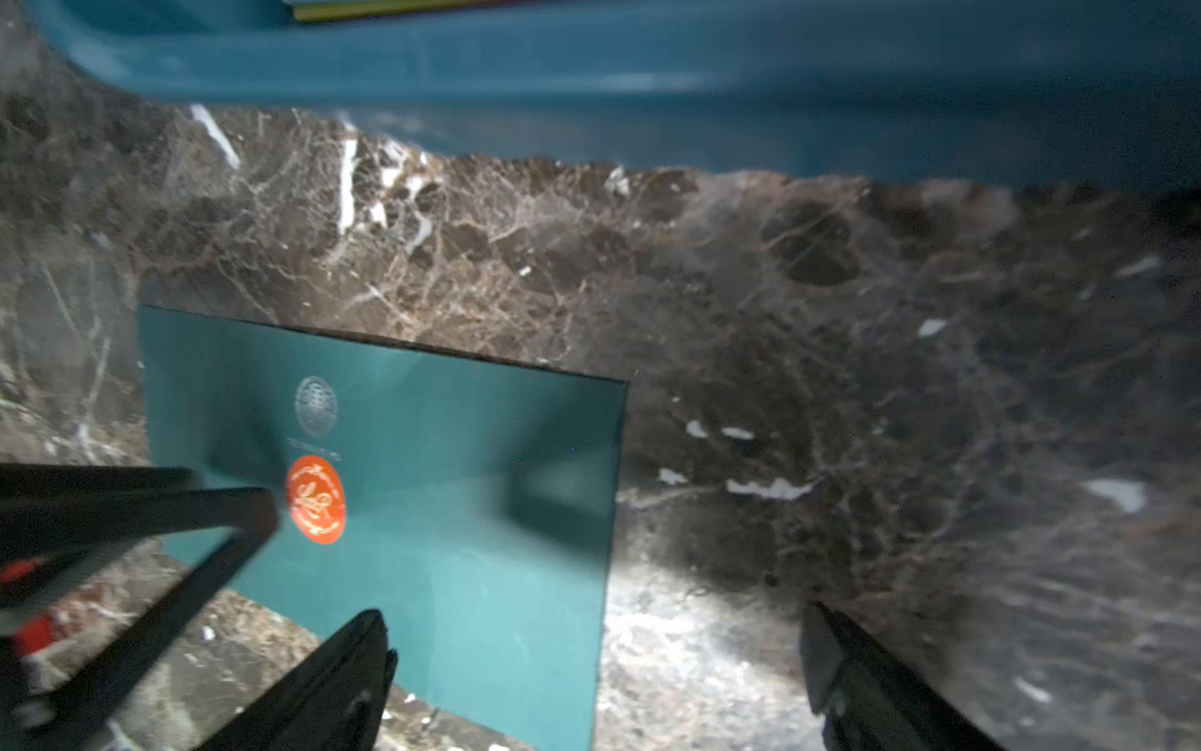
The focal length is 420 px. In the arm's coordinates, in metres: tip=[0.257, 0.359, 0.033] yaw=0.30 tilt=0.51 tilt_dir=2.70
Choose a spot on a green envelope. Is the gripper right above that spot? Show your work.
Green envelope: at (473, 452)
Spot straight below the gripper: (626, 576)
Offset right in the picture ≈ -0.049 m
Offset up in the picture ≈ 0.028 m
Picture right, in the arm's axes = (cos(yaw), sin(yaw)) = (cos(0.30), sin(0.30)) = (0.955, 0.296)
Picture up, in the arm's axes = (-sin(yaw), cos(yaw)) = (-0.296, 0.955)
Move = offset right * picture right + offset up * picture up = -0.049 * (0.955, 0.296) + 0.028 * (-0.296, 0.955) = (-0.055, 0.012) m
Goal = tip + move = (0.257, 0.359) + (-0.055, 0.012) = (0.202, 0.371) m
Distance to move = sqrt((-0.055)^2 + 0.012^2) = 0.056 m
Lined up (within 0.02 m)? 0.056 >= 0.02, so no
